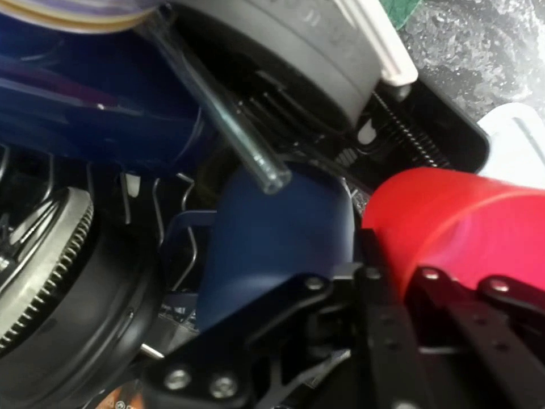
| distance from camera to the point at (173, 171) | 248 mm |
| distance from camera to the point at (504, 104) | 380 mm |
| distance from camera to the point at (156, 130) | 212 mm |
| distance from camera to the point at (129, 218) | 265 mm |
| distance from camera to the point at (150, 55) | 196 mm |
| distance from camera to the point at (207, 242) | 284 mm |
